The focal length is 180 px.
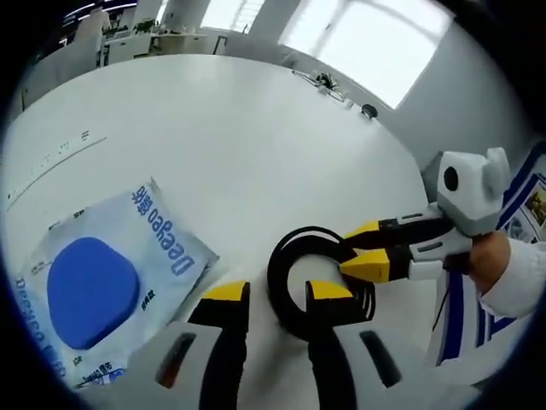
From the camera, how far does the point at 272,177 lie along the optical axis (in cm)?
22.5

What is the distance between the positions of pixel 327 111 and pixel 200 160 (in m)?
0.53

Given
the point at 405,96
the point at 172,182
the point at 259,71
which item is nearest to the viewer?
the point at 172,182

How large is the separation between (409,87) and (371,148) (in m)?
1.61

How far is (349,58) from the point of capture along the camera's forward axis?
4.650ft

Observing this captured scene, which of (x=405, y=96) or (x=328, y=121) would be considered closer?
(x=328, y=121)

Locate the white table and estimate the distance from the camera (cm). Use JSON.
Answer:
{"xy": [222, 137], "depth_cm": 23.4}

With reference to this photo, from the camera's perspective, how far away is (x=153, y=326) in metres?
0.07

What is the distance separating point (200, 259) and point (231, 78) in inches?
20.79

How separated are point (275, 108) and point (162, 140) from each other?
0.28 meters

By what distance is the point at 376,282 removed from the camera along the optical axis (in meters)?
0.13

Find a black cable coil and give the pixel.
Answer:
(280,288)

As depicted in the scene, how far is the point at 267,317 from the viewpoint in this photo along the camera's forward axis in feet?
0.40

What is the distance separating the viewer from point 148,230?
0.355 feet

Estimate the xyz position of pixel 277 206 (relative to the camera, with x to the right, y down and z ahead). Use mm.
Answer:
(0, 3, 199)

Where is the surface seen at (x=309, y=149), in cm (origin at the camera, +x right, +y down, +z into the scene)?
(5.6, -9.6, 31.1)

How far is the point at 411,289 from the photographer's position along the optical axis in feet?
0.68

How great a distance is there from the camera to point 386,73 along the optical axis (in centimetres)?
127.7

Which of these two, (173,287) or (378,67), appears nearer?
(173,287)
